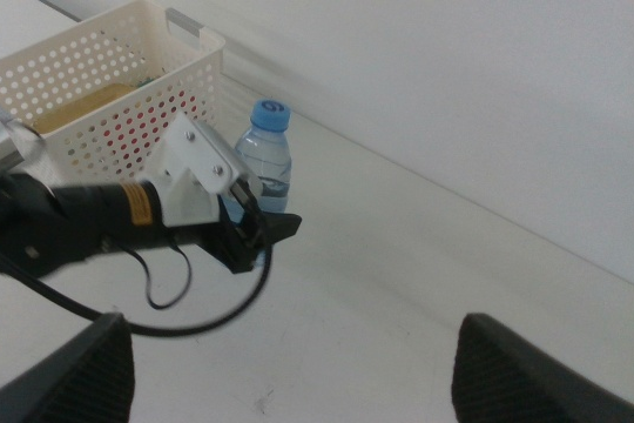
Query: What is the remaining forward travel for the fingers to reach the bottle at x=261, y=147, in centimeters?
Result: That'd be 33.8 cm.
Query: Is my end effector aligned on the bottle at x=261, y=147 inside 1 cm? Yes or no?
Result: No.
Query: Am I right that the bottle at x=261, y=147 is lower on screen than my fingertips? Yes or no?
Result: No.
